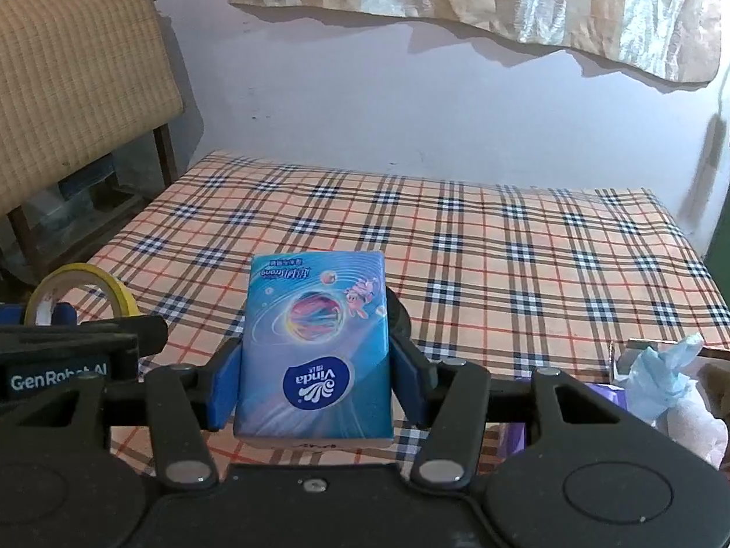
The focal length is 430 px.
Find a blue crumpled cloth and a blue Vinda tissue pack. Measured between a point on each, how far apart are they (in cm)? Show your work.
Blue crumpled cloth: pixel (661, 379), depth ≈ 25.7 cm
Blue Vinda tissue pack: pixel (315, 358), depth ≈ 12.5 cm
Offset in the image plane ≈ 29.3 cm
Depth offset = 25.7 - 12.5 = 13.2 cm
Total distance = √(offset in the image plane² + depth offset²) = √(29.3² + 13.2²) = 32.1 cm
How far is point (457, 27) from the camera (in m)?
0.88
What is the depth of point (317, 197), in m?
0.64
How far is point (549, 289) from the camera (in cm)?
44.7
